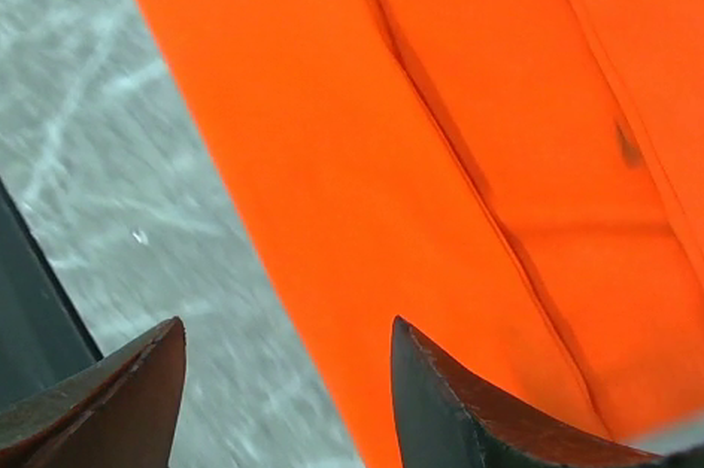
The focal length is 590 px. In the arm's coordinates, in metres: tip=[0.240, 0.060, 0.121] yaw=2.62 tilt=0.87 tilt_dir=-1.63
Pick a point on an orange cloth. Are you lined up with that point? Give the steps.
Orange cloth: at (484, 124)
Where the gripper would land if lowered straight down: (419, 279)
Gap right in the image ~ 0.026 m
Gap up in the image ~ 0.061 m
Image right, in the arm's axes = (cos(yaw), sin(yaw)) = (cos(2.62), sin(2.62)) = (-0.867, 0.498)
Image up, in the arm's axes = (-sin(yaw), cos(yaw)) = (-0.498, -0.867)
Move = gap right * image right + gap up * image up = 0.026 * (-0.867, 0.498) + 0.061 * (-0.498, -0.867) = (-0.053, -0.040) m
New position = tip + move = (0.240, 0.060) + (-0.053, -0.040) = (0.187, 0.020) m
Length of the move = sqrt((-0.053)**2 + (-0.040)**2) = 0.066 m
Lined up (within 0.02 m)? 0.066 >= 0.02, so no
